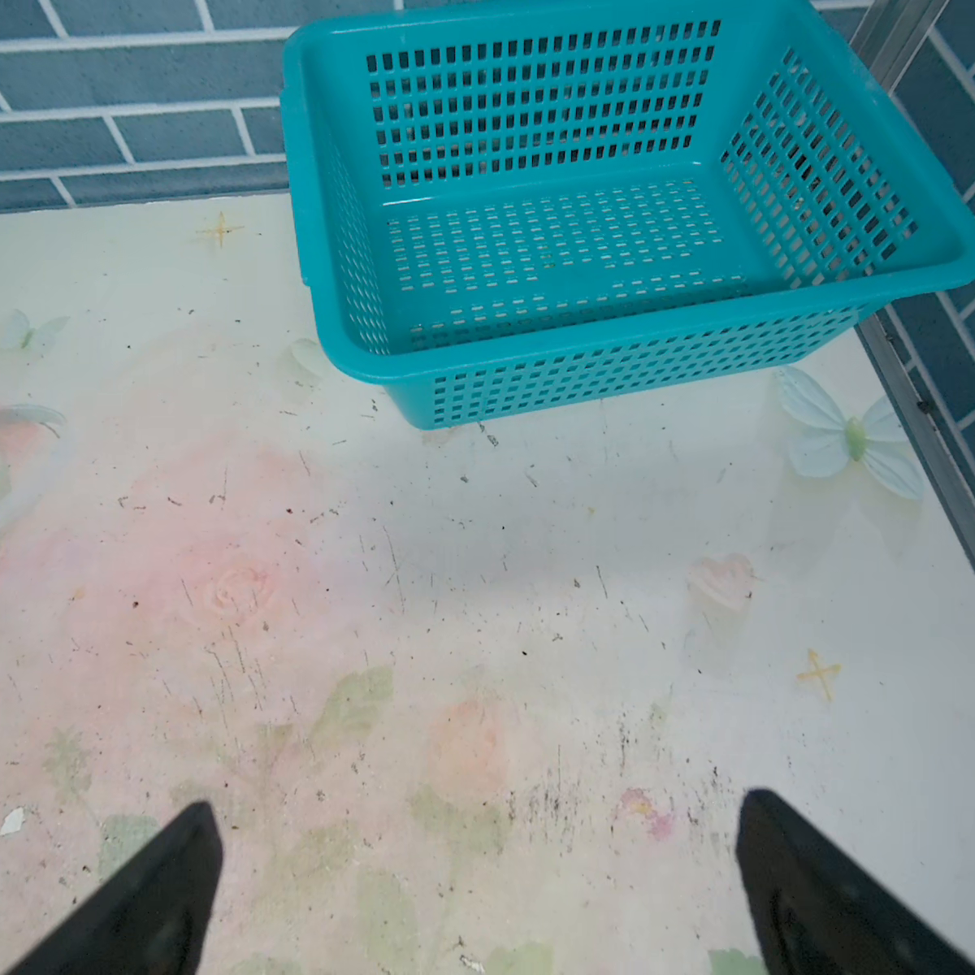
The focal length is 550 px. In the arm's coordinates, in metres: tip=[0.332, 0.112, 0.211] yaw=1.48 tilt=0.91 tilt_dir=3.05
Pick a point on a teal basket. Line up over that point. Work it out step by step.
Teal basket: pixel (625, 370)
Where the gripper would land: (468, 796)
Gap right in the picture ≈ 0.095 m
Gap up in the picture ≈ 0.213 m
Picture right, in the arm's axes = (cos(yaw), sin(yaw)) = (cos(1.48), sin(1.48)) = (0.091, 0.996)
Picture up, in the arm's axes = (-sin(yaw), cos(yaw)) = (-0.996, 0.091)
Move = gap right * picture right + gap up * picture up = 0.095 * (0.091, 0.996) + 0.213 * (-0.996, 0.091) = (-0.204, 0.114) m
New position = tip + move = (0.332, 0.112) + (-0.204, 0.114) = (0.128, 0.226) m
Distance to move = sqrt((-0.204)^2 + 0.114^2) = 0.234 m
Lined up already (within 0.02 m)? 0.234 >= 0.02, so no
